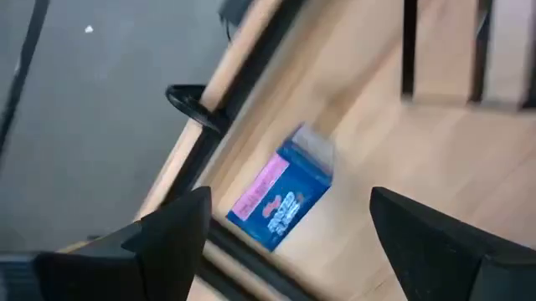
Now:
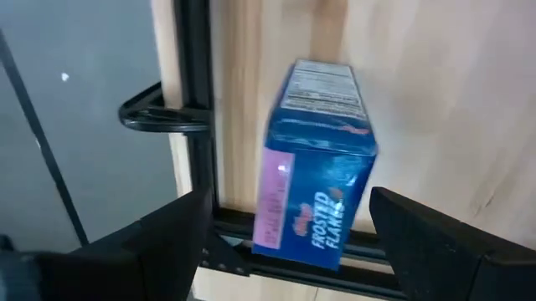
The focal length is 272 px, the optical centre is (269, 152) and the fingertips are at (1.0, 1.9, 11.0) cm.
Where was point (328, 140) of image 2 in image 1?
[309, 167]
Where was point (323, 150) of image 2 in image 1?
[304, 171]
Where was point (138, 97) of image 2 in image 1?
[185, 86]
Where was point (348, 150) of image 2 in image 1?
[317, 178]
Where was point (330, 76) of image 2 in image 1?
[320, 142]
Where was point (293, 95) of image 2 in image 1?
[298, 138]
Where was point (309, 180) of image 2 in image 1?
[289, 183]
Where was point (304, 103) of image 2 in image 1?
[303, 145]
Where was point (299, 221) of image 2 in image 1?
[269, 206]
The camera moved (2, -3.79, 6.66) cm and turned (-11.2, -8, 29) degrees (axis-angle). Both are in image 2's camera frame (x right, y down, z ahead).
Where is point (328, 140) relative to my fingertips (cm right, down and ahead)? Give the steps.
In image 1: (309, 167)
Lens distortion: small
With the camera's turn undone = (309, 167) rotated by (11.2, 8, -29) degrees = (337, 83)
Parallax in y = 83 − 140 = -57 px
Pixels from centre = 83 − 152 = -69 px
Depth = (focal length × move down − pixels from centre × move ahead) ÷ parallax = (272 × (-3.79) − (-69) × 6.66) ÷ (-57) = (-1030.88 − (-459.54)) ÷ (-57) = -571.34 ÷ (-57) = 10.0 cm
Right of the camera = (x − centre x) × depth ÷ focal length = (328 − 269) × 10.0 ÷ 272 = 2.2 cm
Down from the camera = (y − centre y) × depth ÷ focal length = (140 − 152) × 10.0 ÷ 272 = -0.4 cm
Offset = (right, down, depth) − fingertips = (2.2, -0.4, 10.0) − (1.0, 1.9, 11.0) = (1.2, -2.3, -1.0) cm
Would closing now pinch that exact spot? no
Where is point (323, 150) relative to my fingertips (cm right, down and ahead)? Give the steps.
In image 1: (304, 171)
Lens distortion: small
With the camera's turn undone = (304, 171) rotated by (11.2, 8, -29) degrees = (334, 90)
Parallax in y = 90 − 150 = -60 px
Pixels from centre = 90 − 152 = -62 px
Depth = (focal length × move down − pixels from centre × move ahead) ÷ parallax = (272 × (-3.79) − (-62) × 6.66) ÷ (-60) = (-1030.88 − (-412.92)) ÷ (-60) = -617.96 ÷ (-60) = 10.3 cm
Right of the camera = (x − centre x) × depth ÷ focal length = (323 − 269) × 10.3 ÷ 272 = 2.0 cm
Down from the camera = (y − centre y) × depth ÷ focal length = (150 − 152) × 10.3 ÷ 272 = -0.1 cm
Offset = (right, down, depth) − fingertips = (2.0, -0.1, 10.3) − (1.0, 1.9, 11.0) = (1.0, -2.0, -0.7) cm
Would closing now pinch that exact spot? no
